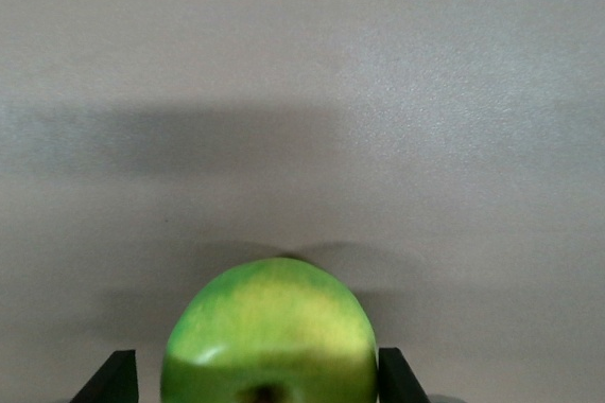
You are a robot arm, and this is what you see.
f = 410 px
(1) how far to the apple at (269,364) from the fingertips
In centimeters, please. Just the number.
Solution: 4.0
